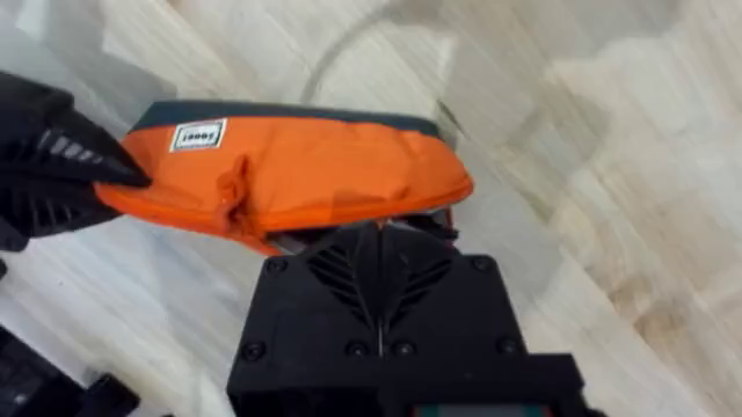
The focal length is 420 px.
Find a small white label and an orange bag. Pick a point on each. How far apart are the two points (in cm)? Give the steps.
Small white label: pixel (199, 134), depth ≈ 26.7 cm
Orange bag: pixel (261, 169), depth ≈ 24.4 cm
Offset in the image plane ≈ 5.1 cm
Depth offset = 26.7 - 24.4 = 2.3 cm
Distance = √(offset in the image plane² + depth offset²) = √(5.1² + 2.3²) = 5.6 cm
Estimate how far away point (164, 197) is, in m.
0.249
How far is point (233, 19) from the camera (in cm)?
27.8
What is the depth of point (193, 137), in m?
0.268
